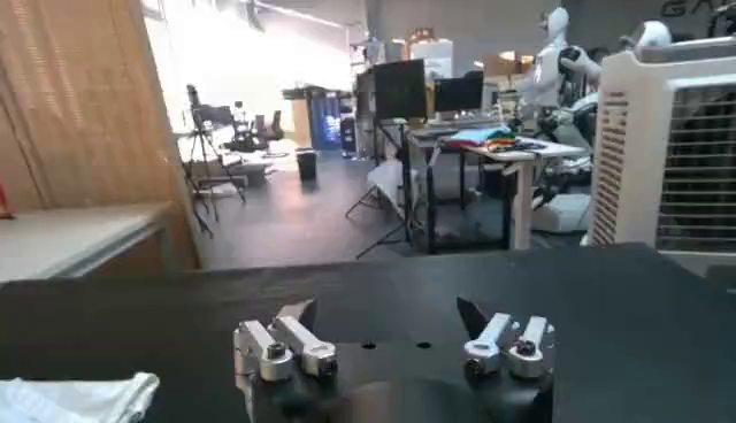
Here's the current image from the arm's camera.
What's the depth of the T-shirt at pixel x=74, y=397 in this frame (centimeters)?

39.1

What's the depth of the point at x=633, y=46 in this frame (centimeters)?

160.8

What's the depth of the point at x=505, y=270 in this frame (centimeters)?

60.5

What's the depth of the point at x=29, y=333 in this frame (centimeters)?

54.7

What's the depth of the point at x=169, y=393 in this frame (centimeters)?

40.7

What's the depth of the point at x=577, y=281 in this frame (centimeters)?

55.5

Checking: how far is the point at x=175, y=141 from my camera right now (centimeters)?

108.0

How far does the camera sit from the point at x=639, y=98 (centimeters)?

106.1

